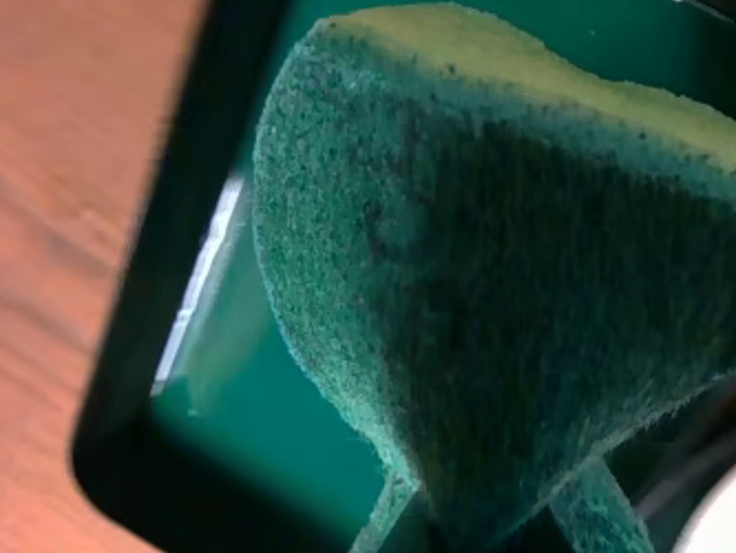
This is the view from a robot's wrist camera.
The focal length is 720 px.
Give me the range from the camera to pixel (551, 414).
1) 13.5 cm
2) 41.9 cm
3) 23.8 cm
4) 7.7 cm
4

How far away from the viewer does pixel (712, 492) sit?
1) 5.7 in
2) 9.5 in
2

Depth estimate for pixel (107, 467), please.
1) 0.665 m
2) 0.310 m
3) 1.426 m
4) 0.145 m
2

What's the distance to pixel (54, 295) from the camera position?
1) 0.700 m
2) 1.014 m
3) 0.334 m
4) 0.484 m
3

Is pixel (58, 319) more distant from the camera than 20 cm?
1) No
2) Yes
2

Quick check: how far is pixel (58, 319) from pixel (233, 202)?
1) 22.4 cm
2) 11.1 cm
2

